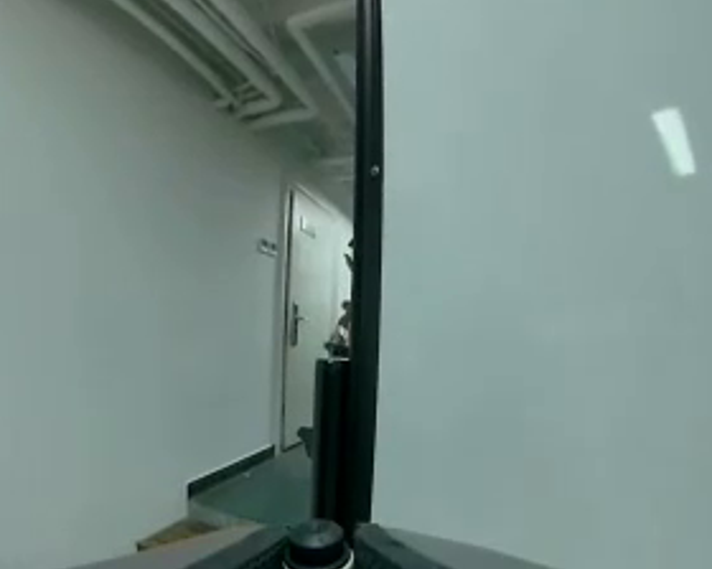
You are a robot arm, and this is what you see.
Question: Along the optical axis, what's the offset from the point at [146, 278] to the point at [270, 204] in feet? Just the number.
Answer: 3.4

Question: Give the depth of the point at [125, 252] relative to the camera. Report lengths in feet. Just the number.
Answer: 4.7

Question: How much farther from the camera is the point at [283, 341] than the point at [535, 384] in feet? Just the number.
Answer: 8.1

Question: Given the point at [214, 156] and the point at [499, 316], return the one closer to the camera.
Answer: point at [499, 316]

Question: how far away is the point at [535, 384] from the point at [214, 156]
Report lengths in feet. Just the number.
Answer: 7.2

Question: How far off is the point at [270, 204] from the point at [283, 341] in feet? Just the number.
Answer: 3.1

Question: How far apart, point to point, are the point at [499, 316] and the point at [125, 252] in feet? Just the number.
Answer: 5.3

